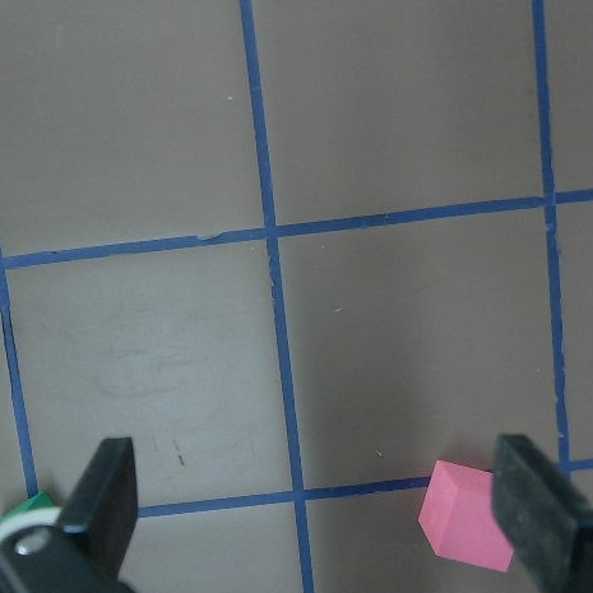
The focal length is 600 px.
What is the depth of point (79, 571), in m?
0.089
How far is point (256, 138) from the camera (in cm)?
50.1
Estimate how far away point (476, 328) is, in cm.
51.8
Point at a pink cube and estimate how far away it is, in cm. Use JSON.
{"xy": [467, 514], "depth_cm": 47.1}
